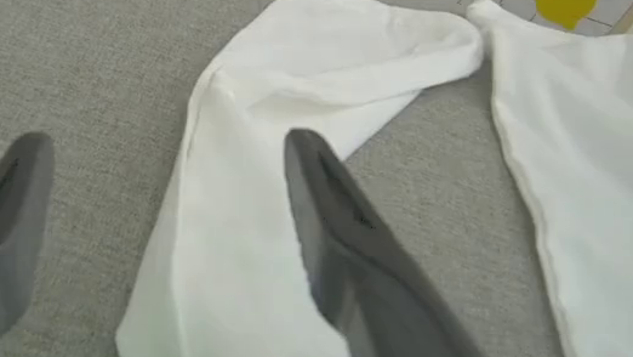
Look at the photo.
Work out how far pixel <174, 328> is from the camera's viewpoint. (in mm) -> approximately 151 millimetres
Work out how far the sleeve at <246, 277> is from the camera's viewpoint. (in mm) -> approximately 175 millimetres
Work out how far pixel <137, 285> is from the camera's viewpoint. (in mm) -> approximately 157 millimetres
Work out how far pixel <35, 64> is from the camera's viewpoint. (in mm) -> approximately 197 millimetres
Work out how far pixel <89, 326> is from the camera's viewpoint. (in mm) -> approximately 147 millimetres
